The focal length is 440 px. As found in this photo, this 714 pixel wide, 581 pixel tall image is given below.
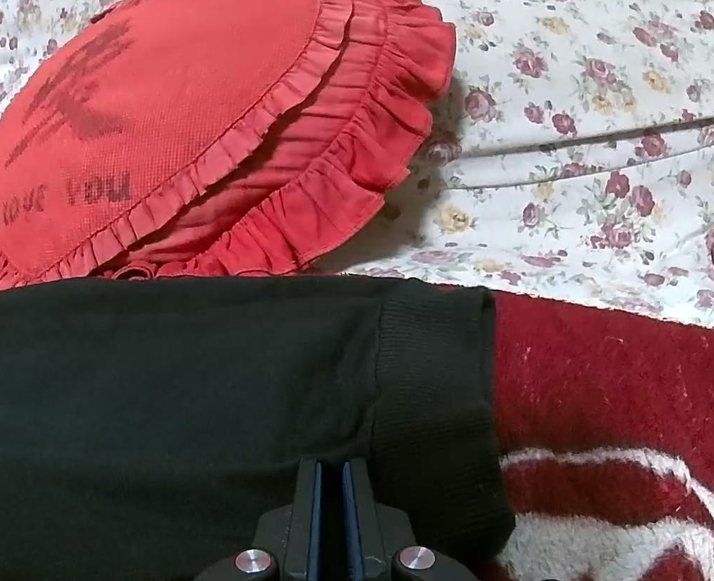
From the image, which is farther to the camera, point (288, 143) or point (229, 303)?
point (288, 143)

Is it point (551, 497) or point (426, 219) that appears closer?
point (551, 497)

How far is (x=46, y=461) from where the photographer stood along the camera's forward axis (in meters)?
0.111

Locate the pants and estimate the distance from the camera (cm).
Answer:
[107,416], 12.7 cm

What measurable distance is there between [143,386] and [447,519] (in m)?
0.110

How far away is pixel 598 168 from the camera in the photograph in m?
0.305

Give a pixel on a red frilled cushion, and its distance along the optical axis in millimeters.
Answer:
(193,104), 220 millimeters

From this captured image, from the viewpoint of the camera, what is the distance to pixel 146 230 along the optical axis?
0.703 ft

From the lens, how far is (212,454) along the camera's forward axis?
118mm

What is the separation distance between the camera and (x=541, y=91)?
12.00 inches

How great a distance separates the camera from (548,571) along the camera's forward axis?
88mm

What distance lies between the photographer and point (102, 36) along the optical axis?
0.254 metres

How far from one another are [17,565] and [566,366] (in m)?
0.202

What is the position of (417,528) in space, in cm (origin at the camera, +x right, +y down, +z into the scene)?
(1.8, 6.4, 10.6)

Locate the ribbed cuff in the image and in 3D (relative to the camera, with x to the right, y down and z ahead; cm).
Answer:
(432, 401), at (2.3, 3.2, 12.5)

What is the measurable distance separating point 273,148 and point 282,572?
0.673 ft

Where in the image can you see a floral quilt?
(637, 41)

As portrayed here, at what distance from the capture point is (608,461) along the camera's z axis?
10.9 centimetres

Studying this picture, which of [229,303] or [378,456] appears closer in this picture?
[378,456]

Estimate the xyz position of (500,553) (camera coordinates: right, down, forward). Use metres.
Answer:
(0.041, 0.069, 0.098)

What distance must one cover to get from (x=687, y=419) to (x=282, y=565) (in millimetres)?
141
